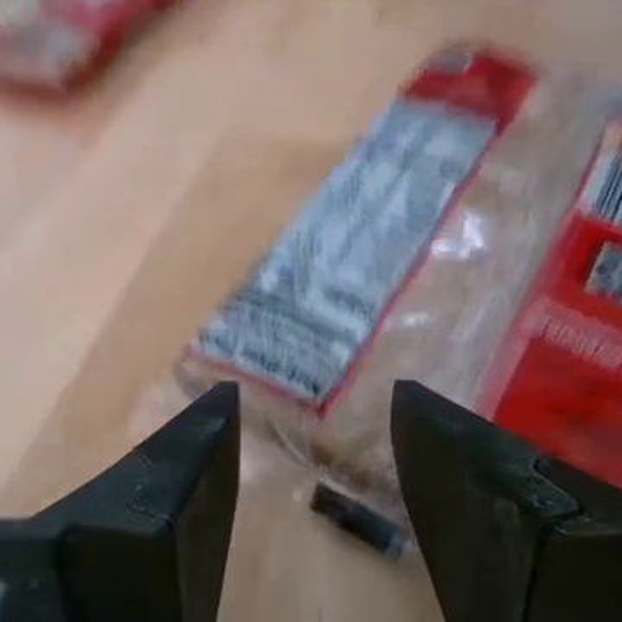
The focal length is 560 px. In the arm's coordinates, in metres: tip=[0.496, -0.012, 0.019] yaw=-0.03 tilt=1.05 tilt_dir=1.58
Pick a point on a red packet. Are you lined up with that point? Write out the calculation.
Red packet: pixel (602, 368)
Spot straight below the gripper: (318, 452)
Gap right in the image ~ 0.063 m
Gap up in the image ~ 0.014 m
Image right, in the arm's axes = (cos(yaw), sin(yaw)) = (cos(-0.03), sin(-0.03)) = (1.000, -0.030)
Image up, in the arm's axes = (-sin(yaw), cos(yaw)) = (0.030, 1.000)
Move = gap right * image right + gap up * image up = 0.063 * (1.000, -0.030) + 0.014 * (0.030, 1.000) = (0.063, 0.012) m
New position = tip + move = (0.496, -0.012) + (0.063, 0.012) = (0.559, 0.000) m
Length of the move = sqrt(0.063**2 + 0.012**2) = 0.064 m
Lined up (within 0.02 m)? 0.064 >= 0.02, so no
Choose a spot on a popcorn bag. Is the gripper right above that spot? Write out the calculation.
Popcorn bag: pixel (38, 44)
Spot straight below the gripper: (318, 452)
Gap right in the image ~ -0.102 m
Gap up in the image ~ 0.169 m
Image right, in the arm's axes = (cos(yaw), sin(yaw)) = (cos(-0.03), sin(-0.03)) = (1.000, -0.030)
Image up, in the arm's axes = (-sin(yaw), cos(yaw)) = (0.030, 1.000)
Move = gap right * image right + gap up * image up = -0.102 * (1.000, -0.030) + 0.169 * (0.030, 1.000) = (-0.097, 0.172) m
New position = tip + move = (0.496, -0.012) + (-0.097, 0.172) = (0.399, 0.160) m
Length of the move = sqrt((-0.097)**2 + 0.172**2) = 0.197 m
Lined up (within 0.02 m)? 0.197 >= 0.02, so no
